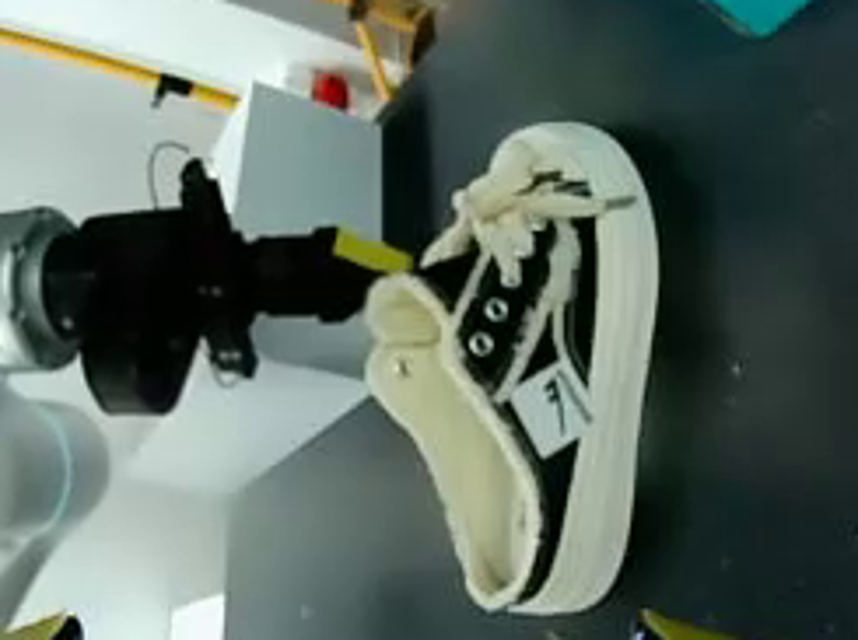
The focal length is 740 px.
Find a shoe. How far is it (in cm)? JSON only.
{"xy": [509, 361], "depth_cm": 32.0}
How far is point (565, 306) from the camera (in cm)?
33.4
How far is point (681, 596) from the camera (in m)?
0.287
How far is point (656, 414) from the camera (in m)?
0.326
